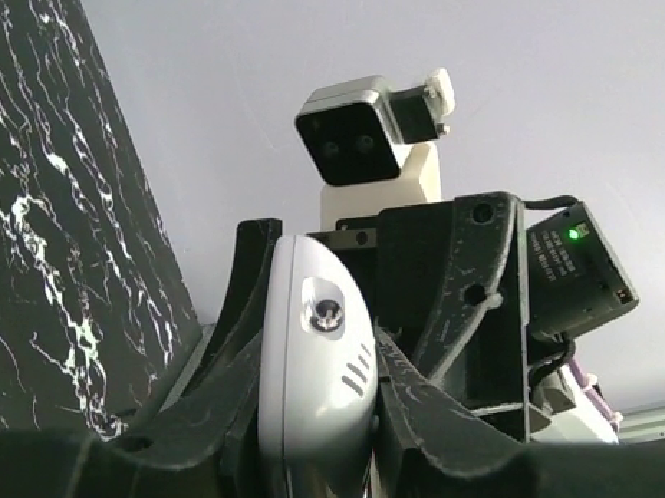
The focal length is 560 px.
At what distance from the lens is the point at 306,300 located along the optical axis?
94mm

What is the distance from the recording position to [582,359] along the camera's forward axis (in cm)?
80.9

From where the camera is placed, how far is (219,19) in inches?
26.62

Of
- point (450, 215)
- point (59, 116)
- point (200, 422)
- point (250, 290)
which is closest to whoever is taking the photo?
point (200, 422)

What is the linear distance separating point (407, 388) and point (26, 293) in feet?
1.261

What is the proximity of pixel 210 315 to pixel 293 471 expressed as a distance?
731mm

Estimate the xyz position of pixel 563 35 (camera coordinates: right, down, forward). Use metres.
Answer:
(0.275, -0.254, 0.673)

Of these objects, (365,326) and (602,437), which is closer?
(365,326)

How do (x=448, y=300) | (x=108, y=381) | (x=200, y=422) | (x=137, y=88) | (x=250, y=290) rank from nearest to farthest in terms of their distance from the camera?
(x=200, y=422) < (x=448, y=300) < (x=250, y=290) < (x=108, y=381) < (x=137, y=88)

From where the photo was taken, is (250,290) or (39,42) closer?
(250,290)

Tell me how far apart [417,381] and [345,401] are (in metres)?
0.021

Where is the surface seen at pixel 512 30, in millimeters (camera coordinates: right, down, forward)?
(214, -259, 674)

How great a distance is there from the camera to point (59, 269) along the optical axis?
45.2cm

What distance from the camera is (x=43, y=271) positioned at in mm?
429

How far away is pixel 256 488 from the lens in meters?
0.074

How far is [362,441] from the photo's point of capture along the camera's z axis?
0.295ft

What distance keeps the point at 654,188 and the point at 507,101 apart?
0.228m

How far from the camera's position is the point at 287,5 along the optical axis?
26.41 inches

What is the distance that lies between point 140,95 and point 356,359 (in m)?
0.677

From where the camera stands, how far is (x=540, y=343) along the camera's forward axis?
307 millimetres

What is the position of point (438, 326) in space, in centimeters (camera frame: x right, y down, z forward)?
(3.5, 2.6, 18.6)

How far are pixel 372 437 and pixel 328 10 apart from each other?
2.158ft
